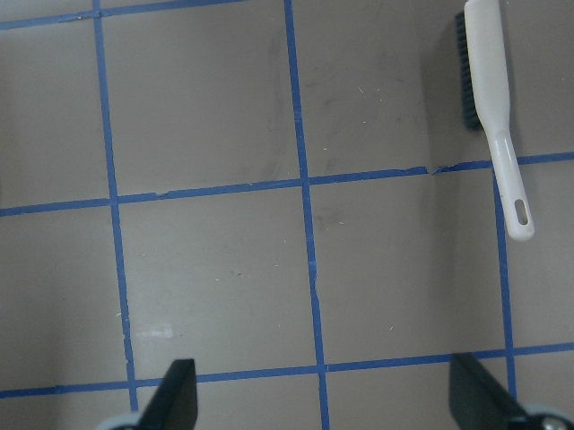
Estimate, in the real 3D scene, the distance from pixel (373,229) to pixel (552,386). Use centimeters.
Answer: 29.9
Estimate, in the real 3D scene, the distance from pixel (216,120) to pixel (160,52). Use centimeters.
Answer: 11.2
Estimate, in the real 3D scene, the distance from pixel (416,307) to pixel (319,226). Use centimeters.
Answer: 15.9
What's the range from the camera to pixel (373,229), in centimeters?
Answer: 52.2
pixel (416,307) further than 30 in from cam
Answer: no
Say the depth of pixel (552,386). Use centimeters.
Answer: 52.0
